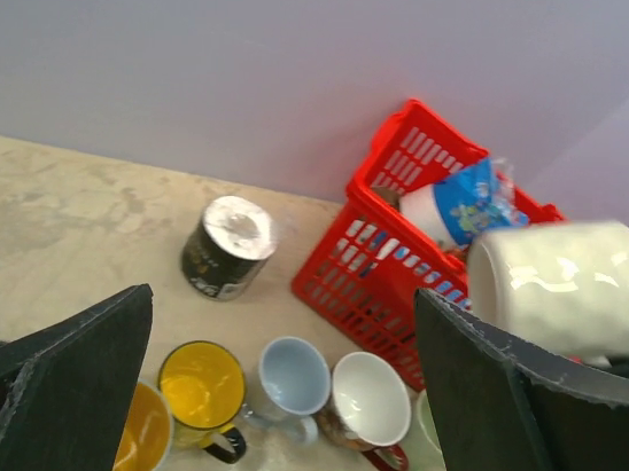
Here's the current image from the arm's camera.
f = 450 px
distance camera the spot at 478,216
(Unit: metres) Looks like 0.654 m.
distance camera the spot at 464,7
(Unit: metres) Looks like 0.609 m.
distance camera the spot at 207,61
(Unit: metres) Looks like 0.576 m.
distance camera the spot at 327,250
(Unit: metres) Looks like 0.580 m.
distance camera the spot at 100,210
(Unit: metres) Looks like 0.587 m.
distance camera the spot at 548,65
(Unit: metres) Looks like 0.732 m.
